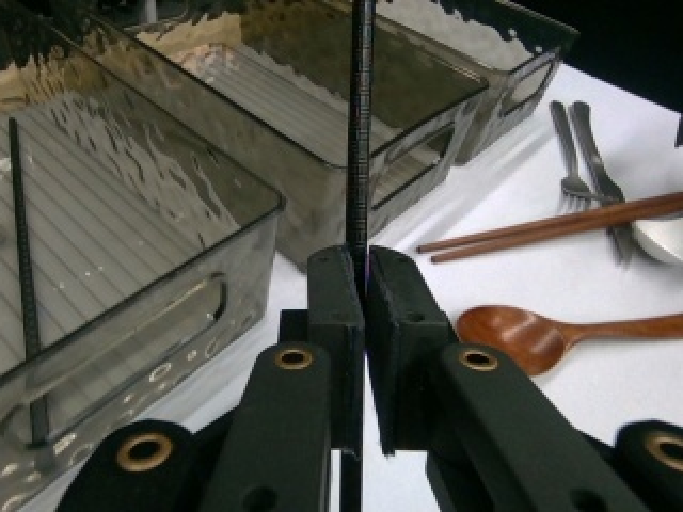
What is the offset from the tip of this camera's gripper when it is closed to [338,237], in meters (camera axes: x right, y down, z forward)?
(-0.005, -0.017, 0.132)

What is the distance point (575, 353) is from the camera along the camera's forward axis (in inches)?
10.38

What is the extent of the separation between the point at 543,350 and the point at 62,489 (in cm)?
22.5

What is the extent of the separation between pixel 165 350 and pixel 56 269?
9.4 cm

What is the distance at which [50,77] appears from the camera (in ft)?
0.898

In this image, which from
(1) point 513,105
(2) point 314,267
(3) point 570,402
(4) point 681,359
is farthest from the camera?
(1) point 513,105

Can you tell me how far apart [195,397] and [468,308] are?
156mm

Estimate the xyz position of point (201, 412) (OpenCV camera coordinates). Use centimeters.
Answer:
(-6.1, 6.9, 19.9)

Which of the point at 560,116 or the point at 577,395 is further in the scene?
the point at 560,116

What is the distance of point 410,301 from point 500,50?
435 millimetres

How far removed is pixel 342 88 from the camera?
38.0 centimetres

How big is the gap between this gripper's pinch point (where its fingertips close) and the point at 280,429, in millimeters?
60

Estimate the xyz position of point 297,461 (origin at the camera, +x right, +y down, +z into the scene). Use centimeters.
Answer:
(-0.5, 2.3, 5.1)

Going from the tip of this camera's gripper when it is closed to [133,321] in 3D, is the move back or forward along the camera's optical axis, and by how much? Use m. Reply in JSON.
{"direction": "forward", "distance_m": 0.033}

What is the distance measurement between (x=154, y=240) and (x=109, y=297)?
4.3cm

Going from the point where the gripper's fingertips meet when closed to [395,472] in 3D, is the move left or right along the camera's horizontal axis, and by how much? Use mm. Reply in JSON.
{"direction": "right", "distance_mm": 20}

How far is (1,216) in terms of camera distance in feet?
0.801

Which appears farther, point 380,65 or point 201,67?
point 201,67

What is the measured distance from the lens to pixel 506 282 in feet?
0.952

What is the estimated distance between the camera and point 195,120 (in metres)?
0.252

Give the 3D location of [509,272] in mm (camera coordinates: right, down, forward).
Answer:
(105, 10, 297)

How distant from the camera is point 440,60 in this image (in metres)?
0.325

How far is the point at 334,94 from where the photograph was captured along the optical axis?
1.269ft

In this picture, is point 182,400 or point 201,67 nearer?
point 182,400

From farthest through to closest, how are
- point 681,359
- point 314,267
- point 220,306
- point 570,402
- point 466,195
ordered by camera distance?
1. point 466,195
2. point 681,359
3. point 570,402
4. point 220,306
5. point 314,267

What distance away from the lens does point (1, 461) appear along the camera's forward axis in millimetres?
135

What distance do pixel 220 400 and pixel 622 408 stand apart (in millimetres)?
204
